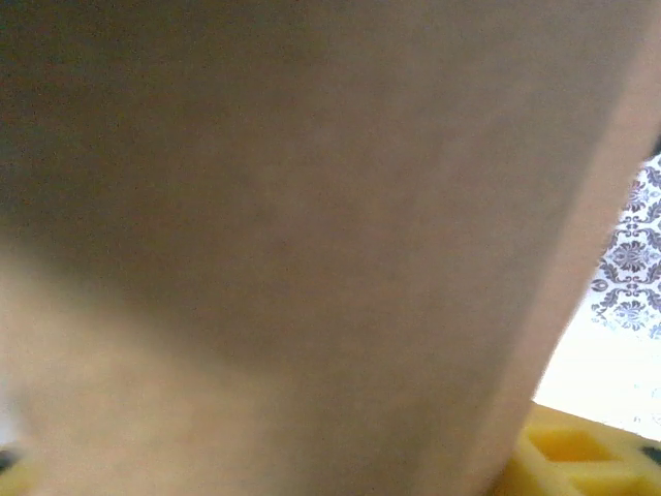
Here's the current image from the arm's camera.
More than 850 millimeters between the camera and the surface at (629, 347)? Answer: nope
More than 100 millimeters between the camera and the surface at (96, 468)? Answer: nope
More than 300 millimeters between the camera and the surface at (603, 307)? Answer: yep
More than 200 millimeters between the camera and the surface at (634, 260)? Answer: yep
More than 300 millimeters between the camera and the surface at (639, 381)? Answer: yep
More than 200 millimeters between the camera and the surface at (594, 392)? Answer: yep
